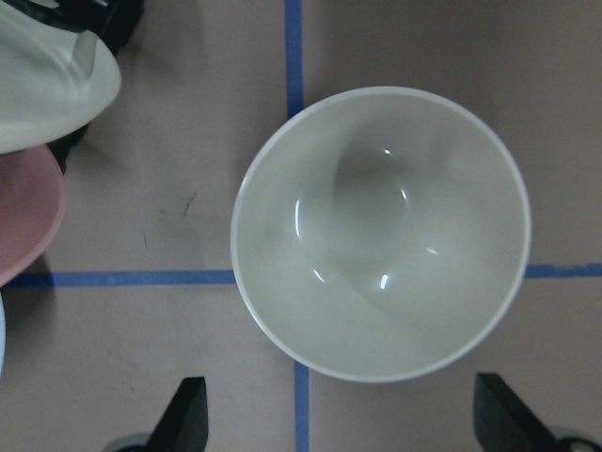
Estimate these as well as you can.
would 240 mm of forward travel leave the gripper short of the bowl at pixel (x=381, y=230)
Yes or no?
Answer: No.
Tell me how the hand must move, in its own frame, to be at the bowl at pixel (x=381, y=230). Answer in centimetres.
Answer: right 3.8, then up 4.1, then forward 13.2
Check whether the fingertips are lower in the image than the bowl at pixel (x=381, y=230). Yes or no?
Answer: Yes.
